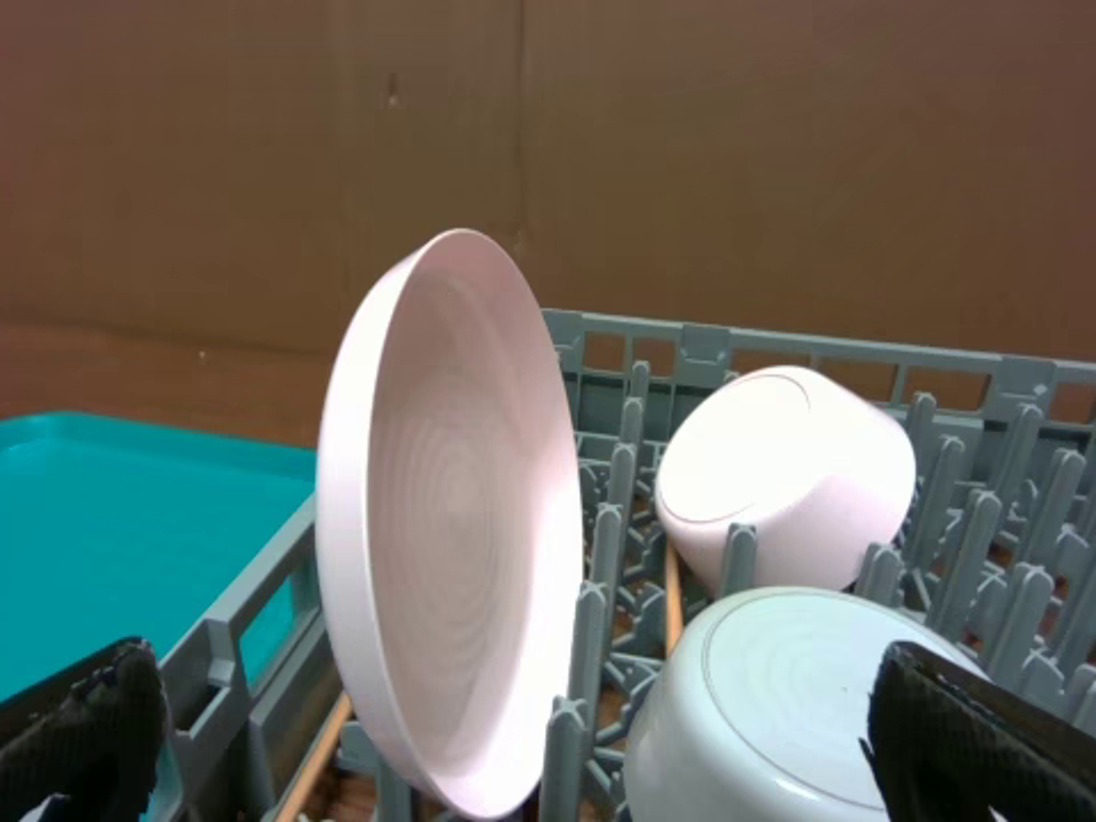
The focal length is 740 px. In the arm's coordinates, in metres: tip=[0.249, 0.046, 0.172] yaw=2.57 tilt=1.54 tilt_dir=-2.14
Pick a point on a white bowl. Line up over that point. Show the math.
White bowl: pixel (786, 457)
Going straight down, the gripper lands: below the picture
Error right in the picture ~ 0.114 m
Error up in the picture ~ 0.196 m
Picture right, in the arm's axes = (cos(yaw), sin(yaw)) = (cos(2.57), sin(2.57)) = (-0.841, 0.541)
Picture up, in the arm's axes = (-sin(yaw), cos(yaw)) = (-0.541, -0.841)
Move = error right * picture right + error up * picture up = 0.114 * (-0.841, 0.541) + 0.196 * (-0.541, -0.841) = (-0.202, -0.103) m
New position = tip + move = (0.249, 0.046) + (-0.202, -0.103) = (0.047, -0.057) m
Length of the move = sqrt((-0.202)**2 + (-0.103)**2) = 0.227 m
Already lined up (within 0.02 m)? 0.227 >= 0.02, so no
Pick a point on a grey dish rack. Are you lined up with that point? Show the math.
Grey dish rack: pixel (1065, 560)
Going straight down, the gripper lands: below the picture
Error right in the picture ~ 0.291 m
Error up in the picture ~ 0.242 m
Picture right, in the arm's axes = (cos(yaw), sin(yaw)) = (cos(2.57), sin(2.57)) = (-0.841, 0.541)
Picture up, in the arm's axes = (-sin(yaw), cos(yaw)) = (-0.541, -0.841)
Move = error right * picture right + error up * picture up = 0.291 * (-0.841, 0.541) + 0.242 * (-0.541, -0.841) = (-0.376, -0.046) m
New position = tip + move = (0.249, 0.046) + (-0.376, -0.046) = (-0.127, 0.000) m
Length of the move = sqrt((-0.376)**2 + (-0.046)**2) = 0.379 m
Lined up (within 0.02 m)? 0.379 >= 0.02, so no
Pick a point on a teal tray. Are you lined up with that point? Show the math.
Teal tray: pixel (60, 537)
Going straight down, the gripper lands: below the picture
Error right in the picture ~ -0.257 m
Error up in the picture ~ 0.274 m
Picture right, in the arm's axes = (cos(yaw), sin(yaw)) = (cos(2.57), sin(2.57)) = (-0.841, 0.541)
Picture up, in the arm's axes = (-sin(yaw), cos(yaw)) = (-0.541, -0.841)
Move = error right * picture right + error up * picture up = -0.257 * (-0.841, 0.541) + 0.274 * (-0.541, -0.841) = (0.068, -0.369) m
New position = tip + move = (0.249, 0.046) + (0.068, -0.369) = (0.317, -0.323) m
Length of the move = sqrt(0.068**2 + (-0.369)**2) = 0.375 m
Lined up (within 0.02 m)? 0.375 >= 0.02, so no
